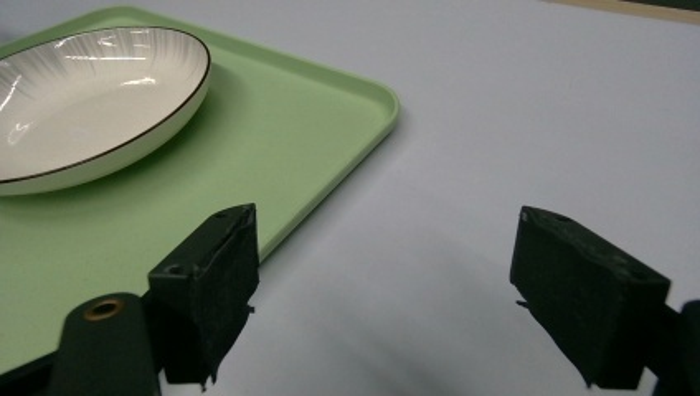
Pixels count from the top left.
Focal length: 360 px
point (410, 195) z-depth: 19.7 cm.
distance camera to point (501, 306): 15.1 cm.
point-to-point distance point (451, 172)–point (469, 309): 8.3 cm.
